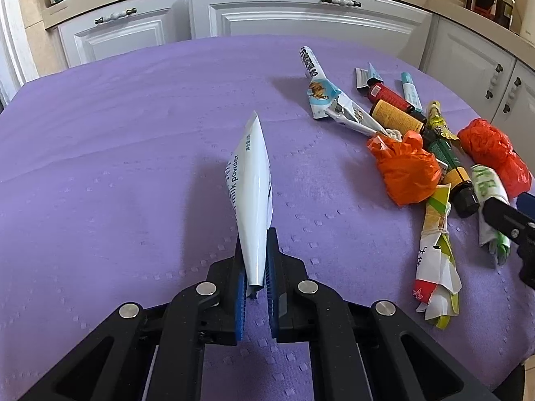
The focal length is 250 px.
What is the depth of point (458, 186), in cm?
14.0
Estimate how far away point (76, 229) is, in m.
0.136
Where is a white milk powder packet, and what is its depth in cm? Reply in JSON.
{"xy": [253, 189], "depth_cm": 11.4}
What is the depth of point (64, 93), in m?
0.287
